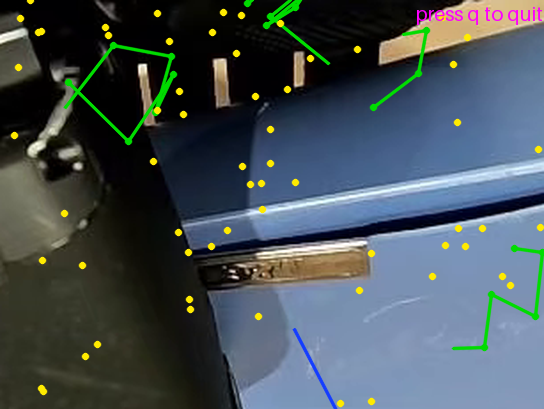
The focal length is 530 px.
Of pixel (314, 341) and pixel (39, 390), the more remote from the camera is pixel (314, 341).
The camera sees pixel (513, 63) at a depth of twelve centimetres.
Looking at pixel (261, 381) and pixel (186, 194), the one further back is pixel (261, 381).
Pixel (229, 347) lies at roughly eleven centimetres from the camera.
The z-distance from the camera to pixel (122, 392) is seven centimetres.
